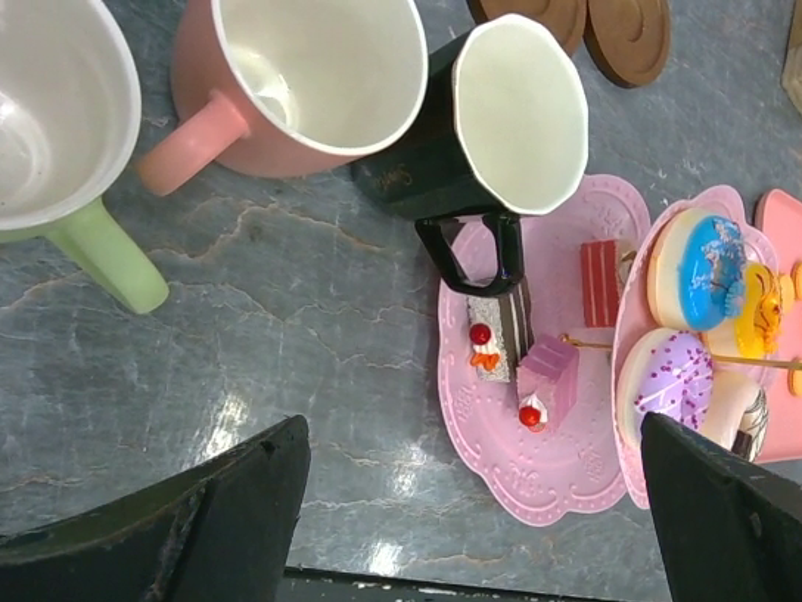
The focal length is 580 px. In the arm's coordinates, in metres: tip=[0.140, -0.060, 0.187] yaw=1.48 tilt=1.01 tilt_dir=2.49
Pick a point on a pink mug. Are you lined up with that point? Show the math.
Pink mug: pixel (289, 87)
Where the gripper would land, going straight down: (239, 378)
Offset right in the image ≈ 0.023 m
Offset up in the image ≈ 0.144 m
Image right, in the arm's axes = (cos(yaw), sin(yaw)) = (cos(1.48), sin(1.48)) = (0.091, 0.996)
Image up, in the arm's axes = (-sin(yaw), cos(yaw)) = (-0.996, 0.091)
Move = offset right × image right + offset up × image up = 0.023 × (0.091, 0.996) + 0.144 × (-0.996, 0.091) = (-0.141, 0.036) m
Goal = tip + move = (0.140, -0.060) + (-0.141, 0.036) = (-0.001, -0.024) m
Distance to move = √((-0.141)² + 0.036²) = 0.146 m
Lined up (within 0.02 m)? 0.146 ≥ 0.02, so no
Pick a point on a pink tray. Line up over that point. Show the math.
Pink tray: pixel (549, 475)
Where the gripper would land, going straight down: (239, 378)
Offset right in the image ≈ 0.218 m
Offset up in the image ≈ -0.088 m
Image right, in the arm's axes = (cos(yaw), sin(yaw)) = (cos(1.48), sin(1.48)) = (0.091, 0.996)
Image up, in the arm's axes = (-sin(yaw), cos(yaw)) = (-0.996, 0.091)
Move = offset right × image right + offset up × image up = 0.218 × (0.091, 0.996) + (-0.088) × (-0.996, 0.091) = (0.107, 0.209) m
Goal = tip + move = (0.140, -0.060) + (0.107, 0.209) = (0.247, 0.149) m
Distance to move = √(0.107² + 0.209²) = 0.235 m
Lined up to begin with (within 0.02 m)? 0.235 ≥ 0.02, so no
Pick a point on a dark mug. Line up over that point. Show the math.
Dark mug: pixel (493, 151)
Where the gripper would land, going straight down: (239, 378)
Offset right in the image ≈ 0.113 m
Offset up in the image ≈ 0.118 m
Image right, in the arm's axes = (cos(yaw), sin(yaw)) = (cos(1.48), sin(1.48)) = (0.091, 0.996)
Image up, in the arm's axes = (-sin(yaw), cos(yaw)) = (-0.996, 0.091)
Move = offset right × image right + offset up × image up = 0.113 × (0.091, 0.996) + 0.118 × (-0.996, 0.091) = (-0.107, 0.123) m
Goal = tip + move = (0.140, -0.060) + (-0.107, 0.123) = (0.033, 0.063) m
Distance to move = √((-0.107)² + 0.123²) = 0.163 m
Lined up to begin with (within 0.02 m)? 0.163 ≥ 0.02, so no
